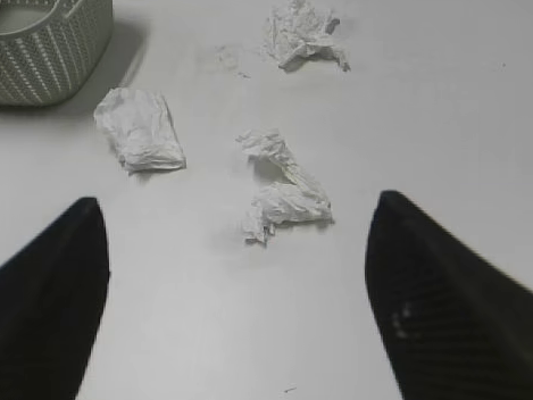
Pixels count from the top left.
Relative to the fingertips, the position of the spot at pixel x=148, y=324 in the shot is lower.
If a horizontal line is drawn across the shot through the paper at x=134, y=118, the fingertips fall below it.
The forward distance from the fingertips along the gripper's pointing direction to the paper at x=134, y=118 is 288 mm.
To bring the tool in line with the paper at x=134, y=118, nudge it left.
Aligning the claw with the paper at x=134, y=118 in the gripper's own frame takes 74 mm left and 98 mm down.
